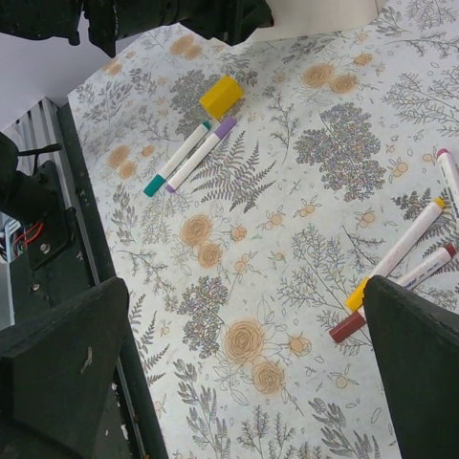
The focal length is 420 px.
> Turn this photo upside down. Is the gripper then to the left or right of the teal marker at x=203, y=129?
left
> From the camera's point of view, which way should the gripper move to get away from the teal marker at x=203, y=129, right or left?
right
